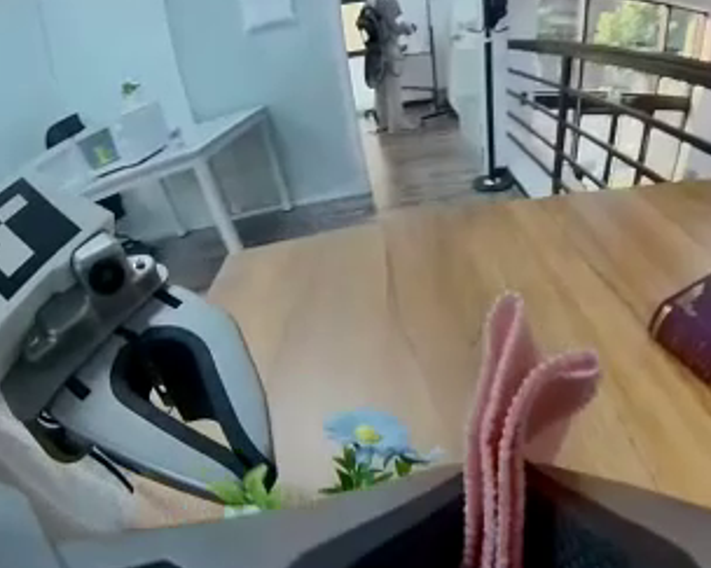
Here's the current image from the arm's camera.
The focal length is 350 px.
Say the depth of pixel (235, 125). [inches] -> ~73.4 in.
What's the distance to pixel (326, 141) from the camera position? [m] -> ~2.443 m.
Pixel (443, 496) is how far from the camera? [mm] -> ~81 mm.
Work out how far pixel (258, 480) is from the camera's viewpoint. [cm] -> ~13.6 cm.
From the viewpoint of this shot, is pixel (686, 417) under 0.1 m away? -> No.
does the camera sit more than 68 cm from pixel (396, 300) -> No.
